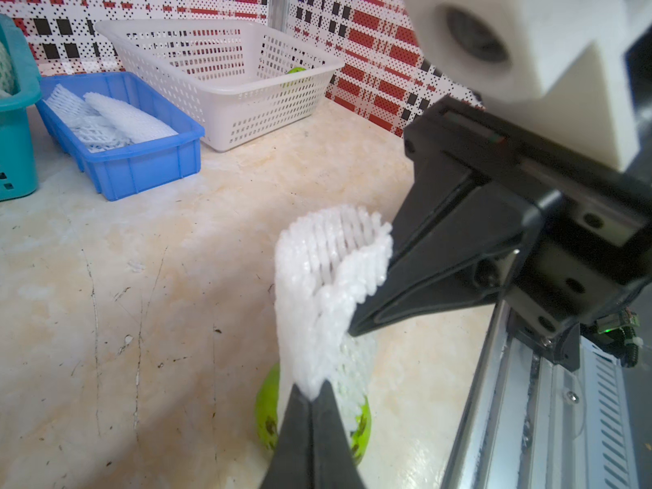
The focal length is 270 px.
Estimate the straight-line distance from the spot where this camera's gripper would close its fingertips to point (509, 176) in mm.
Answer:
104

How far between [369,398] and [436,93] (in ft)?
2.041

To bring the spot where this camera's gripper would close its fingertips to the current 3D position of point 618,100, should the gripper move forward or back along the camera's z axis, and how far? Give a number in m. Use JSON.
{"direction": "back", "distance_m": 0.023}

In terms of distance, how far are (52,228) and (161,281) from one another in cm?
12.7

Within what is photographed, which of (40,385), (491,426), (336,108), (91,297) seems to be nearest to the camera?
(40,385)

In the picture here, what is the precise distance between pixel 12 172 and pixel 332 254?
0.349 meters

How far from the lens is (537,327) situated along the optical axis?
13.5cm

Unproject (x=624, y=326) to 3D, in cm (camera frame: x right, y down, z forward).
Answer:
(36.6, 9.5, 36.3)

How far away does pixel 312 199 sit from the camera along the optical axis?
0.400m

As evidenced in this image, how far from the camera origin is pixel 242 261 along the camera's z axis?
0.294m

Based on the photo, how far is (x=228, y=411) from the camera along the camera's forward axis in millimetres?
201

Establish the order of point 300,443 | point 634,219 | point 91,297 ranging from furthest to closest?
point 91,297 → point 634,219 → point 300,443

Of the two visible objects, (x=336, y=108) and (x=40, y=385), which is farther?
(x=336, y=108)

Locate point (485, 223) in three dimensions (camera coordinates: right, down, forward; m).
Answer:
(0.057, -0.007, 0.103)

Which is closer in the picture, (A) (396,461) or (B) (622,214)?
(B) (622,214)

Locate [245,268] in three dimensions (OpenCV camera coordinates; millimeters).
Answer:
(-87, 24, 290)

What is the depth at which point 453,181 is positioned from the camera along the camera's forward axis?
0.377 ft

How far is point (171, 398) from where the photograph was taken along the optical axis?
19.7cm

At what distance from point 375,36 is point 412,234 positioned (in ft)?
2.285

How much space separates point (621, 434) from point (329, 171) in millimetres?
431

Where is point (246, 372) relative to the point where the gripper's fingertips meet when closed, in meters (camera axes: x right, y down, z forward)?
(-0.060, 0.049, 0.127)

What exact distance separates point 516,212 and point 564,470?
26.3 cm

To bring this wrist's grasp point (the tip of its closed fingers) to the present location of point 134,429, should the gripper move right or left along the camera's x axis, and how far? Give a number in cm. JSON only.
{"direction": "left", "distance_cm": 12.4}

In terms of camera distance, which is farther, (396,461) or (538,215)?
(396,461)

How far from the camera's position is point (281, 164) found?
0.441 m

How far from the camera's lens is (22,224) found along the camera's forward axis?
254 mm

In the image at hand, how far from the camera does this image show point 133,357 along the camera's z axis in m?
0.207
